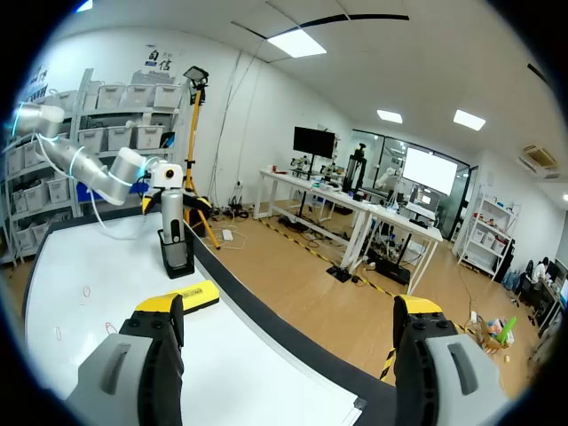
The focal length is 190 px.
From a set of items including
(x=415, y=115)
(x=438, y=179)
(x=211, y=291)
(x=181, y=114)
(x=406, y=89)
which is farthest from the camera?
(x=415, y=115)

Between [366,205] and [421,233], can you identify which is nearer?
[421,233]

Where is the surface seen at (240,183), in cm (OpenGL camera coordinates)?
(-80.7, 56.4, -301.4)

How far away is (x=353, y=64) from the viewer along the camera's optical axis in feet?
6.778

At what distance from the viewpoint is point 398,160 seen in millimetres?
4746

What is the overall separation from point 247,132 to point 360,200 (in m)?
2.094

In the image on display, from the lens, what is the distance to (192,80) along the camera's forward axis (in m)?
1.244

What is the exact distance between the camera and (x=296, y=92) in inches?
126.79

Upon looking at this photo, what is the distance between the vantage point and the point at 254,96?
2.598 metres

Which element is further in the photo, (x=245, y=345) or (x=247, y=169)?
(x=247, y=169)

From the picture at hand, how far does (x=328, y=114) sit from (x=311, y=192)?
3.322 metres

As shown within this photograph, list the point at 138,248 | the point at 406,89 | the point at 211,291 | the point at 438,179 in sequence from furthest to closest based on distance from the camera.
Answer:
the point at 406,89 > the point at 438,179 > the point at 138,248 > the point at 211,291

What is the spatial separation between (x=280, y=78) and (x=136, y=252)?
11.844 feet

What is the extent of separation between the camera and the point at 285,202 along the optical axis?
3878 mm

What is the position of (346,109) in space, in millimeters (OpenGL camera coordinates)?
(1586, 2940, -4339)

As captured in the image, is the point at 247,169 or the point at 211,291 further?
the point at 247,169

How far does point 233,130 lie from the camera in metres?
2.594

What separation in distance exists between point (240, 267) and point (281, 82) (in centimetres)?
325.7

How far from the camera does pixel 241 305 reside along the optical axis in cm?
35.6

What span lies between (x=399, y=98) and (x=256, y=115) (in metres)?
2.774

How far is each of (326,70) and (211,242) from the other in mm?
3292

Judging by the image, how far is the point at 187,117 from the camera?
76.61 inches

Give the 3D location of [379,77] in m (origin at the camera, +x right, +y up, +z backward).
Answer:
(1.515, 2.326, -2.198)
